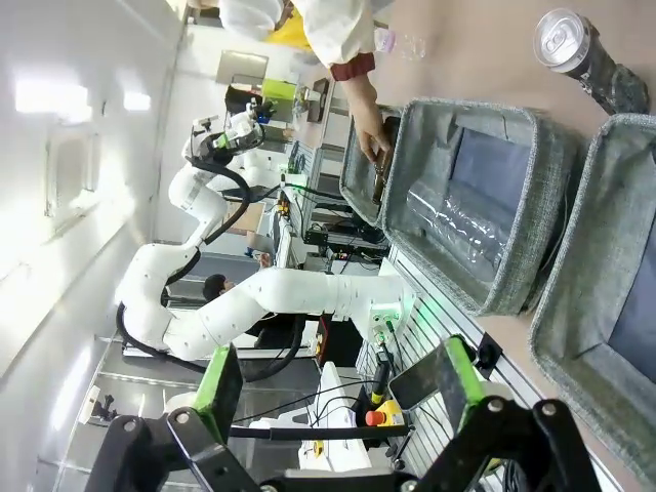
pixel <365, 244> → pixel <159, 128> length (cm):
350.4
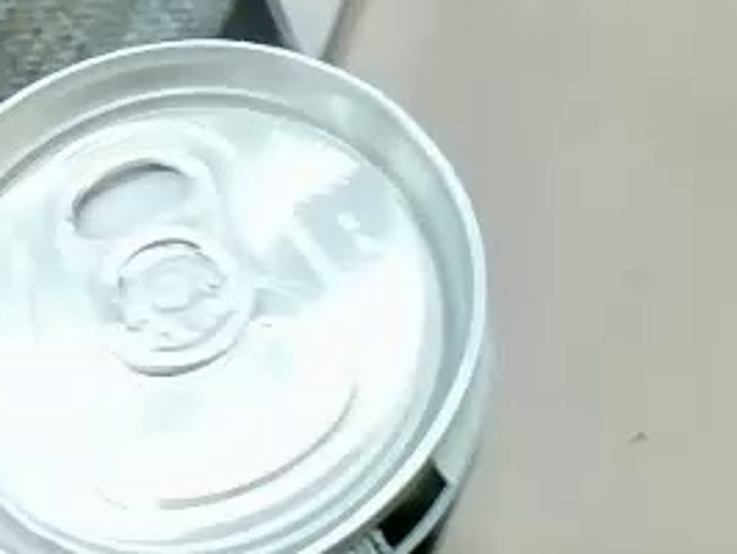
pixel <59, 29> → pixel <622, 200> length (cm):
14.6
